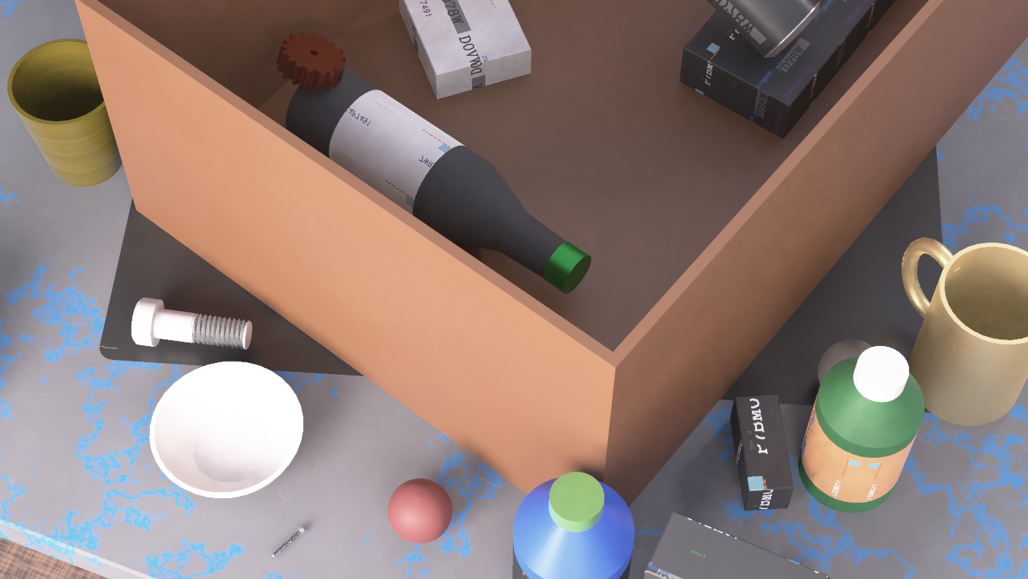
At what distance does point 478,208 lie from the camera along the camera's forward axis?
1.202m

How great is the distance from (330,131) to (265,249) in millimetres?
120

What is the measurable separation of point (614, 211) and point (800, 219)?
19.8 cm

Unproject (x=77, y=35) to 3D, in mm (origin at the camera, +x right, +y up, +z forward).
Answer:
(-321, 187, 1348)

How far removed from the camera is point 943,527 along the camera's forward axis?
1141 mm

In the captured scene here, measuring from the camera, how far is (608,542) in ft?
3.317

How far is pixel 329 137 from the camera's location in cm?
123.9

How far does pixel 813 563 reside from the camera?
112.7cm

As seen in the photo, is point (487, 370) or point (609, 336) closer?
point (487, 370)

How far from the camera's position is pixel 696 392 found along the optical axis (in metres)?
1.123

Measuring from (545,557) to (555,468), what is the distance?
0.297 ft

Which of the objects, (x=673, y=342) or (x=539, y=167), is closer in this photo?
(x=673, y=342)

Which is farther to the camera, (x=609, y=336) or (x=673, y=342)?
(x=609, y=336)

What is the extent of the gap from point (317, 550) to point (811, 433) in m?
0.311

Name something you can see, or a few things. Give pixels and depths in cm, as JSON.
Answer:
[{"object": "bottle", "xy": [573, 531], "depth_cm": 99.7}, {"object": "ball", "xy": [420, 511], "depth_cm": 110.3}]

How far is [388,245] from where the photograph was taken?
1028mm

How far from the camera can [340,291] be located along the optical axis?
3.680 feet

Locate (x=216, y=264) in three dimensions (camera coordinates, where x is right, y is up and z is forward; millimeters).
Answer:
(-200, 17, 1234)
